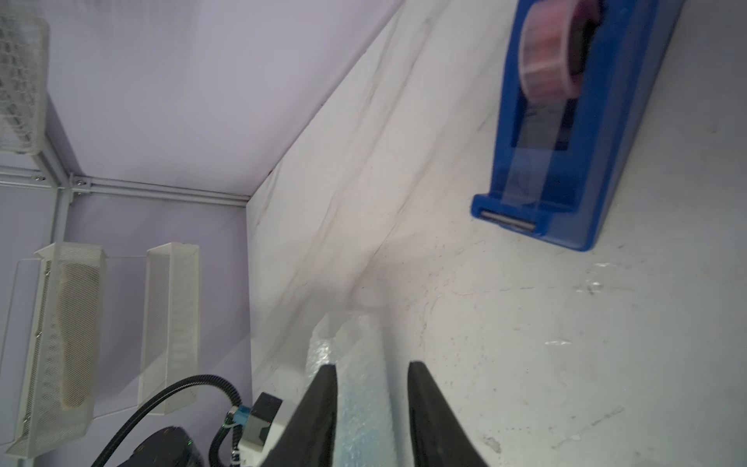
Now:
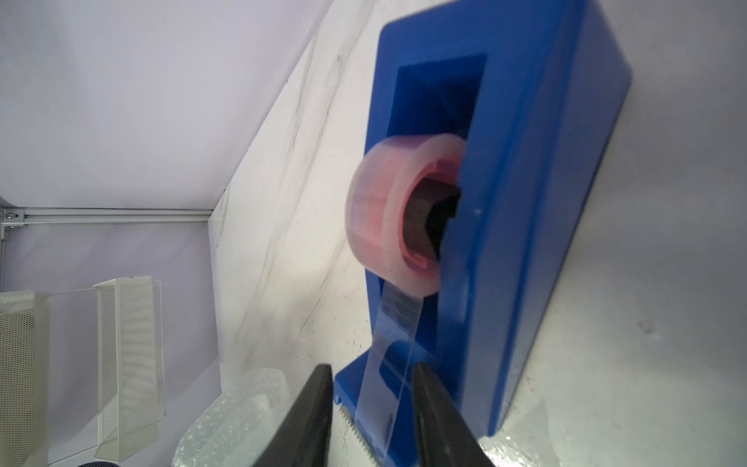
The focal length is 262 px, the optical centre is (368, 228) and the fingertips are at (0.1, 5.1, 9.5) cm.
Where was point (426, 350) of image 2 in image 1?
[560, 150]
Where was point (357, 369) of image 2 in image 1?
[500, 176]
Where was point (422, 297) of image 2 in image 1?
[566, 102]
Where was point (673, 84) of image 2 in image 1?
out of view
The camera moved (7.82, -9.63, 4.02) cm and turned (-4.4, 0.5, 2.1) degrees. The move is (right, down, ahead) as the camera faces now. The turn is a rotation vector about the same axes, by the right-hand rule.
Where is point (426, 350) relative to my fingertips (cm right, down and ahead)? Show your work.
Match in image 1: (560, 150)
Lens distortion: small
Without the rotation = (560, 150) rotated by (4.4, -0.5, -2.1) degrees = (558, 121)
Disparity in y = 121 - 350 = -229 px
Pixels from centre = 121 - 228 = -107 px
Depth = (focal length · move down - pixels from centre · move ahead) / disparity = (262 · (-9.63) - (-107) · 4.02) / (-229) = (-2523.06 - (-430.14)) / (-229) = -2092.92 / (-229) = 9.1 cm
Right of the camera ≈ 2.0 cm
Down from the camera ≈ 3.9 cm
From the fingertips = (right, down, depth) - fingertips = (2.0, 3.9, 9.1) - (0.1, 5.1, 9.5) = (1.9, -1.2, -0.4) cm
Would closing now pinch that exact spot? maybe
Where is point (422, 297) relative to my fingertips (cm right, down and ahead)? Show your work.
Match in image 1: (566, 102)
Lens distortion: small
Without the rotation = (566, 102) rotated by (4.4, -0.5, -2.1) degrees = (565, 70)
Disparity in y = 70 - 297 = -227 px
Pixels from centre = 70 - 228 = -158 px
Depth = (focal length · move down - pixels from centre · move ahead) / disparity = (262 · (-9.63) - (-158) · 4.02) / (-227) = (-2523.06 - (-635.16)) / (-227) = -1887.9 / (-227) = 8.3 cm
Right of the camera ≈ 1.7 cm
Down from the camera ≈ 2.0 cm
From the fingertips = (right, down, depth) - fingertips = (1.7, 2.0, 8.3) - (0.1, 5.1, 9.5) = (1.6, -3.1, -1.2) cm
Would closing now pinch that exact spot? no
